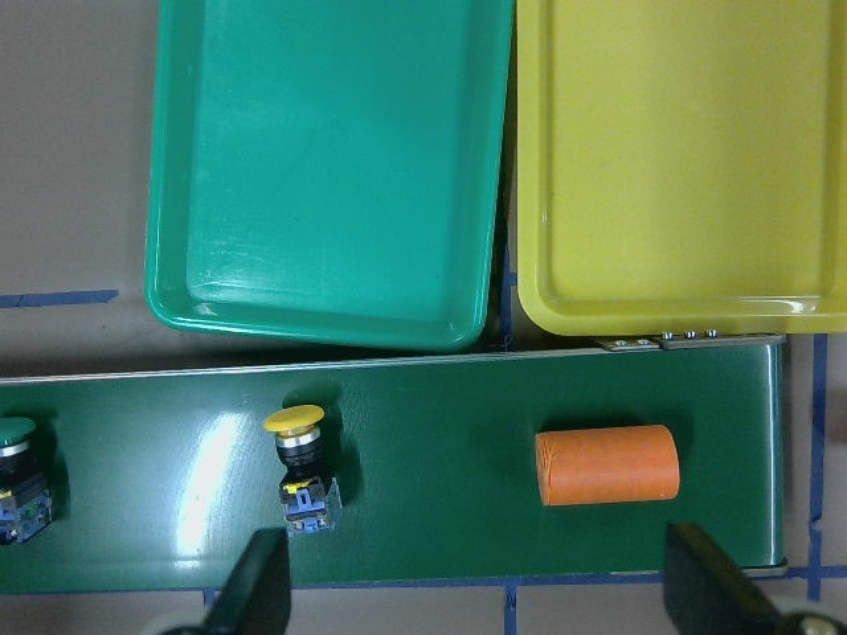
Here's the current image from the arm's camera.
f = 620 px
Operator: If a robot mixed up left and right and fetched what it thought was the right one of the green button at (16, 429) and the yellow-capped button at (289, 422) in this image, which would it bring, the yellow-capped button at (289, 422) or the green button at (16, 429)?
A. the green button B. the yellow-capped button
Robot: A. the green button
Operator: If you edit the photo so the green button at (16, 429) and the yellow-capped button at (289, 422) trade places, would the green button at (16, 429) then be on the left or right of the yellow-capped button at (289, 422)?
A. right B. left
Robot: A. right
